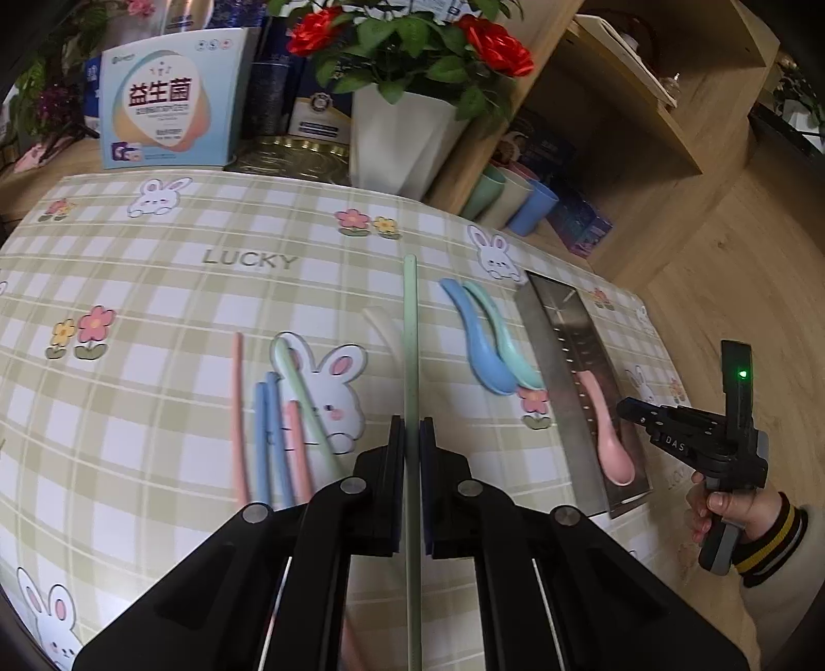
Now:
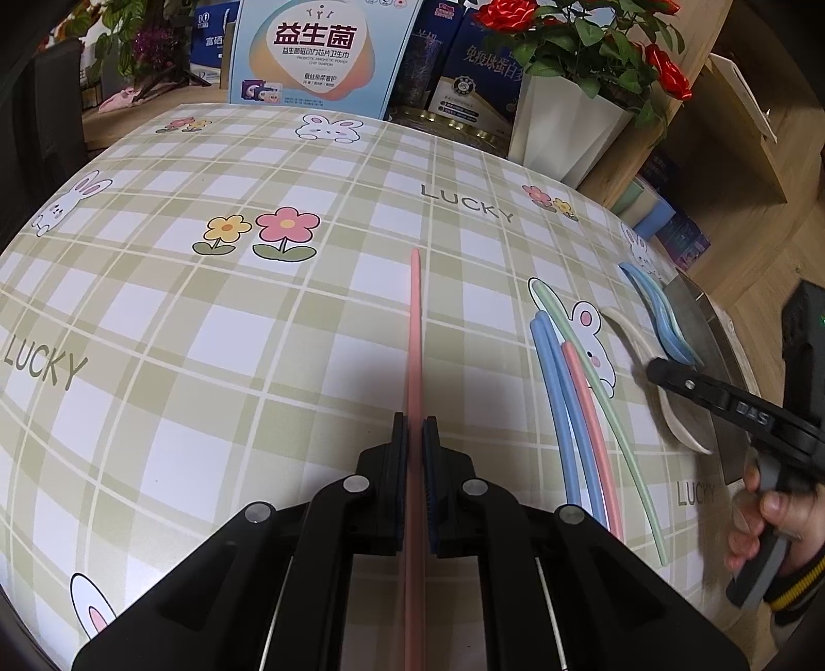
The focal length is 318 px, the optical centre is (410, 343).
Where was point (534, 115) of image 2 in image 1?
[360, 128]
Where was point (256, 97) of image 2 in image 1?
[123, 157]
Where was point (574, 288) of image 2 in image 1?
[339, 332]
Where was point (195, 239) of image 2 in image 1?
[47, 345]
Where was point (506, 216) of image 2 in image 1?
[286, 261]
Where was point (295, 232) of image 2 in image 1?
[97, 331]
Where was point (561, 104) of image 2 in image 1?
[380, 112]
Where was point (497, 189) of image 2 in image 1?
[296, 228]
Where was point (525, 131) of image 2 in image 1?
[356, 147]
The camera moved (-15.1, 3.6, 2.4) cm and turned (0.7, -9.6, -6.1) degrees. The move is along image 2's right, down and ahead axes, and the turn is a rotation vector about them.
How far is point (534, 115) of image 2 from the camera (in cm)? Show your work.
In image 1: (360, 128)
Lens distortion: too large to triangulate
Depth by eye ≈ 33.3 cm
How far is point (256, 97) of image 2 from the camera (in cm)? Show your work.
In image 1: (123, 157)
Lens distortion: too large to triangulate
Depth by eye ≈ 34.7 cm
